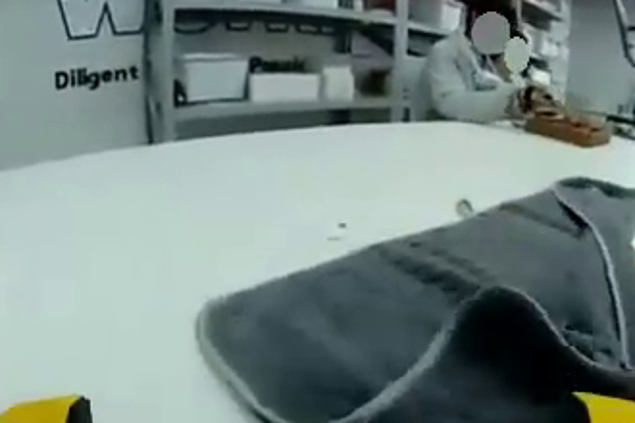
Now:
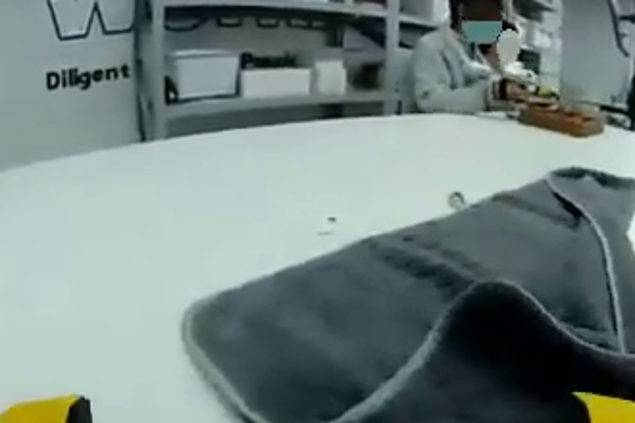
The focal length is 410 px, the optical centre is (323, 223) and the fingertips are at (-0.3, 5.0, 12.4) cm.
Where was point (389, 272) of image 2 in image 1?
[399, 276]
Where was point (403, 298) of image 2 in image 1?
[411, 303]
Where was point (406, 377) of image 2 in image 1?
[416, 377]
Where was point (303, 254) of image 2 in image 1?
[313, 258]
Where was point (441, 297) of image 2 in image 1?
[447, 301]
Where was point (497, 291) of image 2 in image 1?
[504, 297]
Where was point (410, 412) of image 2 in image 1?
[421, 409]
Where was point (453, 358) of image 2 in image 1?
[459, 360]
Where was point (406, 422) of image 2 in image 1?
[418, 418]
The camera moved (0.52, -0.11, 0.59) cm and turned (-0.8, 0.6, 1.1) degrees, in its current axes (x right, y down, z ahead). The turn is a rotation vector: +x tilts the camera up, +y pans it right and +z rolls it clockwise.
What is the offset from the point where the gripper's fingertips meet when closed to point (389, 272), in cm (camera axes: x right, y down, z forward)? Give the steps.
Match in image 1: (399, 276)
Lens distortion: small
With the camera's turn undone = (399, 276) rotated by (0.8, -0.6, -1.1) degrees = (395, 269)
Disparity in x = 395 - 389 = 6 px, too small to triangulate
Depth by eye ≈ 32.2 cm
Right of the camera = (x - centre x) × depth / focal length = (389 - 323) × 32.2 / 410 = 5.2 cm
Down from the camera = (y - centre y) × depth / focal length = (272 - 223) × 32.2 / 410 = 3.8 cm
From the fingertips = (right, down, depth) - fingertips = (5.2, 3.8, 32.2) - (-0.3, 5.0, 12.4) = (5.5, -1.2, 19.8) cm
Between the fingers? no
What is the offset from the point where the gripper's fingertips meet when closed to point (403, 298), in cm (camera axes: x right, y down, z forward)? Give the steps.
Match in image 1: (411, 303)
Lens distortion: small
With the camera's turn undone = (411, 303) rotated by (0.8, -0.6, -1.1) degrees = (408, 295)
Disparity in x = 408 - 403 = 5 px, too small to triangulate
Depth by eye ≈ 28.7 cm
Right of the camera ≈ 5.7 cm
Down from the camera ≈ 5.4 cm
From the fingertips = (right, down, depth) - fingertips = (5.7, 5.4, 28.7) - (-0.3, 5.0, 12.4) = (6.0, 0.4, 16.3) cm
Between the fingers? no
